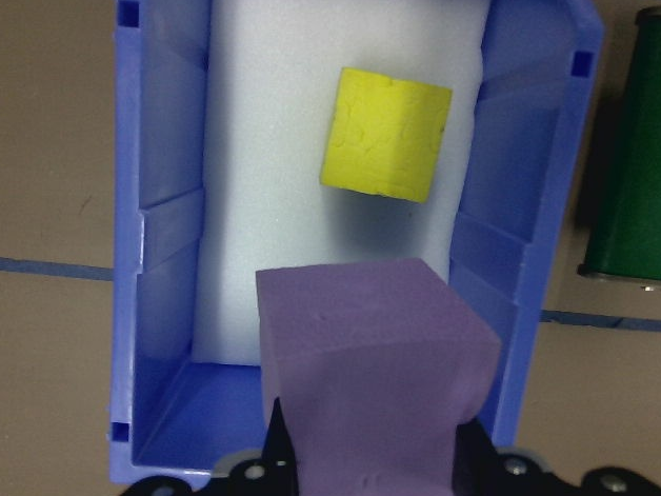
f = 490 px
<question>What's the depth of the point at (18,170) in this frame? Answer in mm. Roughly is fine. Return JSON.</question>
<answer>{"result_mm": 346}</answer>
<question>Is it the point at (357,147) or the purple block at (369,355) that's farther from the camera? Return JSON.</question>
<answer>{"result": "point at (357,147)"}</answer>
<question>680 mm — is the point at (47,382) closer than that to the camera? Return JSON.</question>
<answer>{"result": true}</answer>
